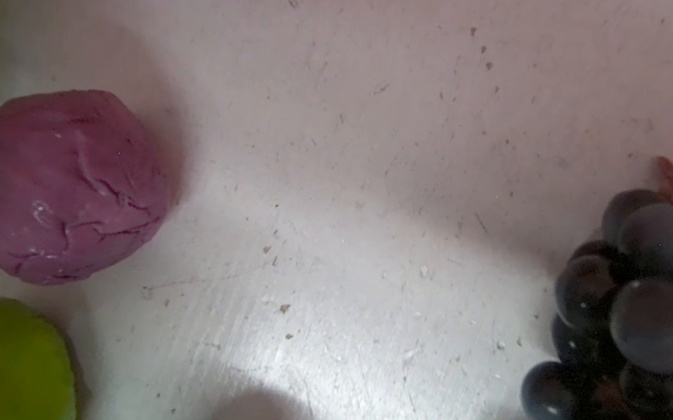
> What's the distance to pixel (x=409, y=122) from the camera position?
169 mm
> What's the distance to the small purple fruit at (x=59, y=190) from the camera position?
157 mm
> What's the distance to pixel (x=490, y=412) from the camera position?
171 mm
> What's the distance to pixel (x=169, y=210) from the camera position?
200 mm
